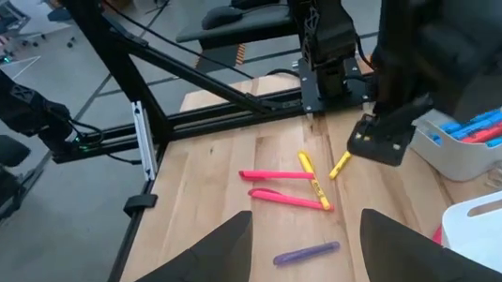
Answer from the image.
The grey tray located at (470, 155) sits 399 mm from the camera.
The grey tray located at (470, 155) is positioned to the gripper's right.
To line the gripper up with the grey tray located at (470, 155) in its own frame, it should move 241 mm to the right and 65 mm down.
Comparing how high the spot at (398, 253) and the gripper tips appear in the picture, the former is lower.
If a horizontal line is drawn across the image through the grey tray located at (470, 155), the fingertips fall below it.
